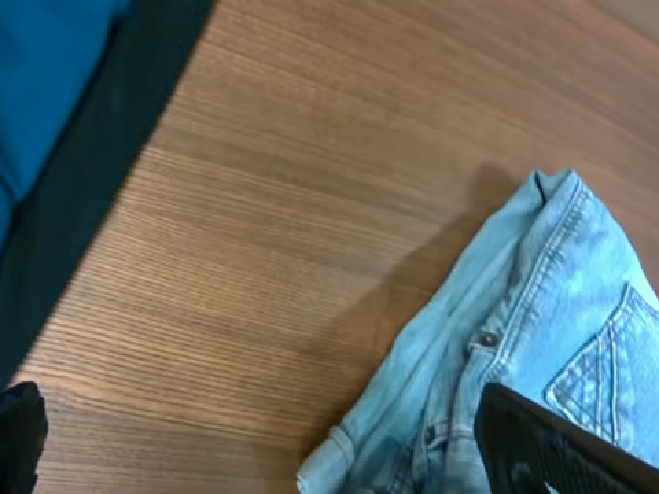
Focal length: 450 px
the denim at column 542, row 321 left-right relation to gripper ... right
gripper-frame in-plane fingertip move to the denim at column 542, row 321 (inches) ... 5.7 right, then 2.5 down
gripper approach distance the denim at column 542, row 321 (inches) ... 4.7
